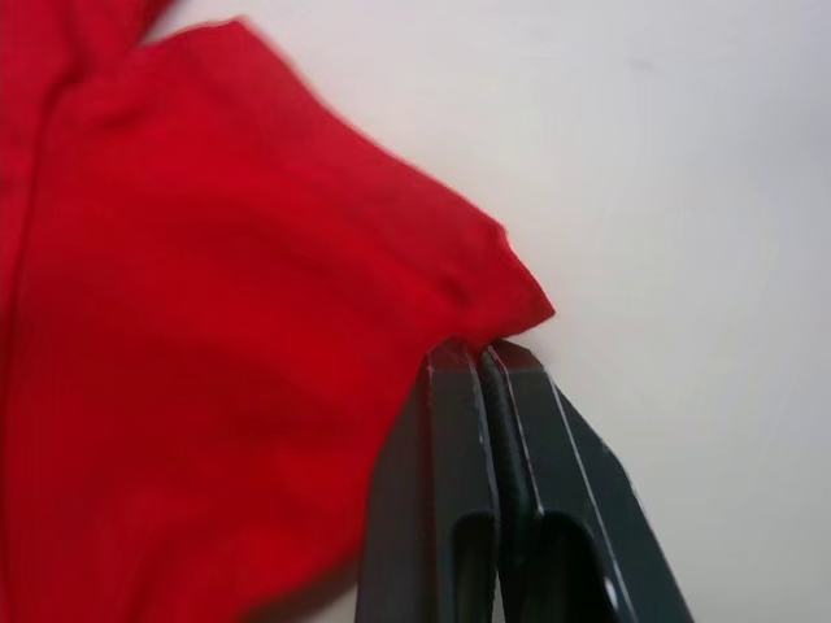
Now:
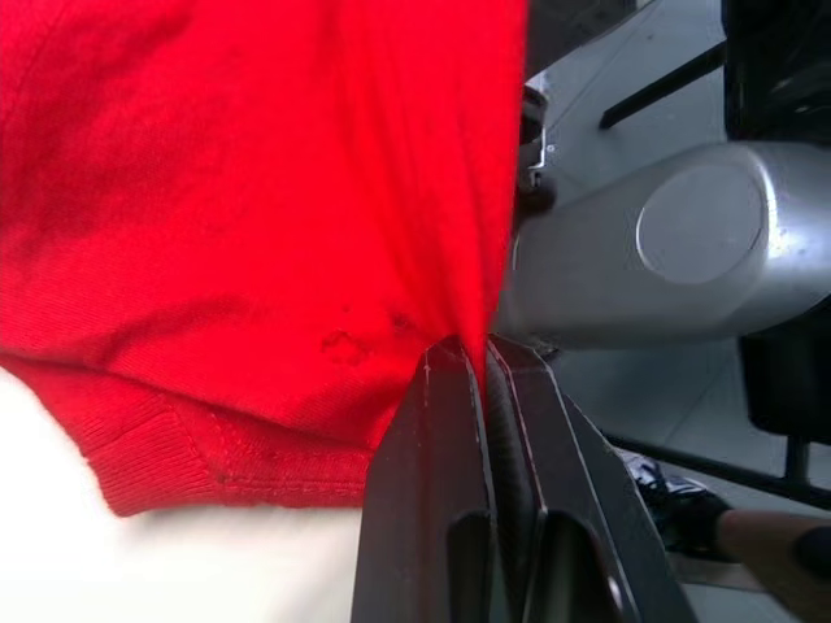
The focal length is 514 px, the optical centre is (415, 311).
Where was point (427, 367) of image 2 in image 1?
on the gripper
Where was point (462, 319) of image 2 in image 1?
moved
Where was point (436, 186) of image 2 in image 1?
moved
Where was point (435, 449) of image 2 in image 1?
on the gripper
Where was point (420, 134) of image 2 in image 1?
moved
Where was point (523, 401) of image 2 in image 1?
on the gripper
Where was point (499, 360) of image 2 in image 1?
on the gripper
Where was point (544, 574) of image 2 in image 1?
on the gripper
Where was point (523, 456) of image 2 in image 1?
on the gripper
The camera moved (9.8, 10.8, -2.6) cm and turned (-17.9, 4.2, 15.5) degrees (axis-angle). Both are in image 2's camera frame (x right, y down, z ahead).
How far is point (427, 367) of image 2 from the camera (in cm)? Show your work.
Match in image 1: it moves with the camera, so can't triangulate
Depth ≈ 8.0 cm
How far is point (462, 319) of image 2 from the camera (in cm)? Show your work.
Match in image 1: it moved, so can't triangulate
Depth ≈ 8.3 cm
